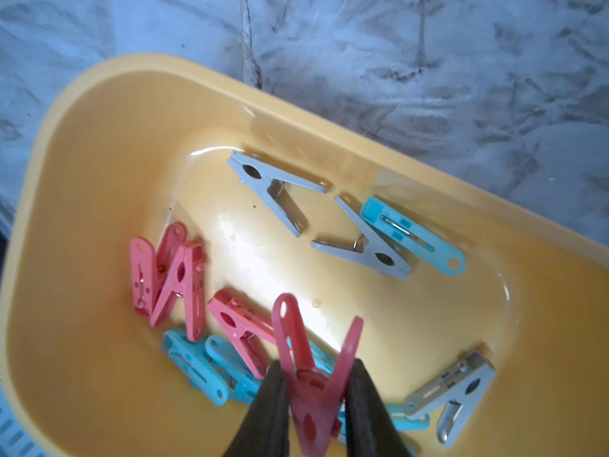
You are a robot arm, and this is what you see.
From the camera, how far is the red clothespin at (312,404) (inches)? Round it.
3
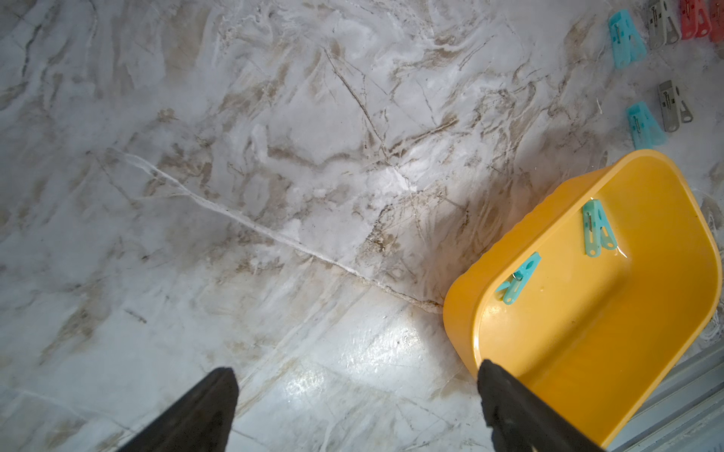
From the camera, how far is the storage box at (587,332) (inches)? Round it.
11
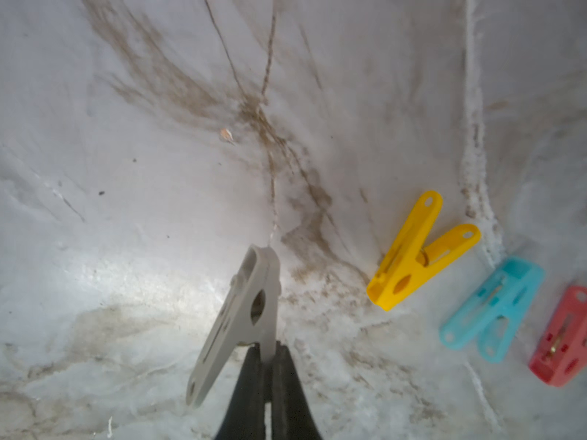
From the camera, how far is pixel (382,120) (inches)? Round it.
4
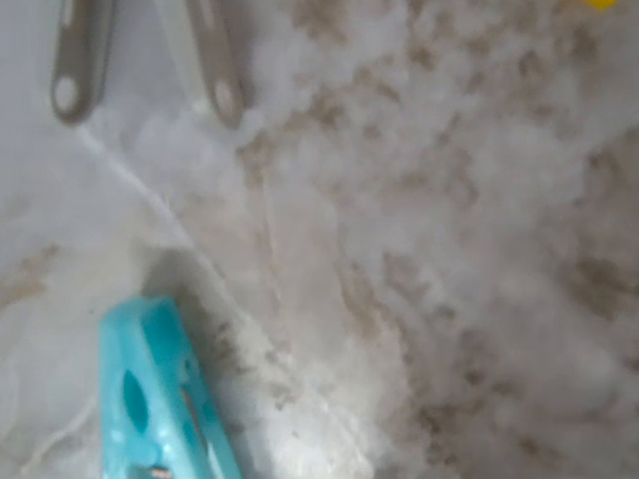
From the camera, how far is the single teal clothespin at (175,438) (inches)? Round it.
4
